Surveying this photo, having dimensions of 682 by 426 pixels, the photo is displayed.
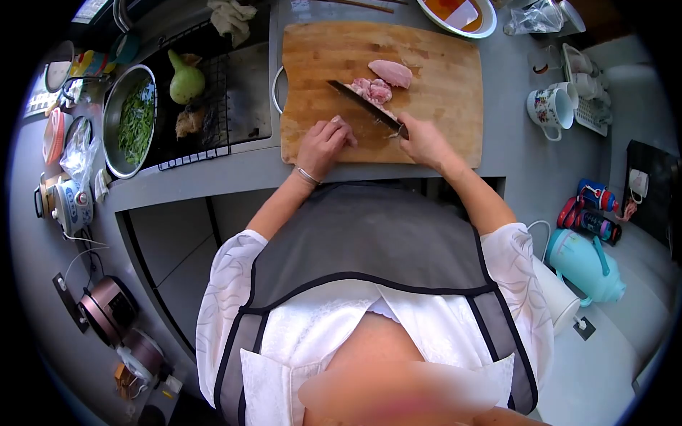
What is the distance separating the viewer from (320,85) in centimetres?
38.4

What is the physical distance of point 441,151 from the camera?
0.299 m

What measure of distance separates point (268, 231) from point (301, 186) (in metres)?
0.097

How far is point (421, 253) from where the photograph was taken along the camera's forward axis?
0.206 m

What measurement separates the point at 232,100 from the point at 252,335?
2.386ft

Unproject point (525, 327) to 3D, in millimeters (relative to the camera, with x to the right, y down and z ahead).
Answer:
(187, 118, 142)

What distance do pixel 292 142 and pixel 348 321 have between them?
14.43 inches

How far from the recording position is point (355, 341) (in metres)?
0.165

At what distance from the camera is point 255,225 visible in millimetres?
353

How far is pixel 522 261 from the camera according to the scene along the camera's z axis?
186mm

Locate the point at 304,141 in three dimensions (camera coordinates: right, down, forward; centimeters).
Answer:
(-6.5, -12.6, 37.5)

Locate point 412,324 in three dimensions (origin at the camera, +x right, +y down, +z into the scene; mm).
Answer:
(58, 92, 160)

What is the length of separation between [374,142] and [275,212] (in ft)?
0.780

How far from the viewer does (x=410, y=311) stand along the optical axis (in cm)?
17.0

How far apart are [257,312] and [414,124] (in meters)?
0.341

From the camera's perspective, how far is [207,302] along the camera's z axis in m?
0.206

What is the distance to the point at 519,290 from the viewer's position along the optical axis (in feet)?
0.584
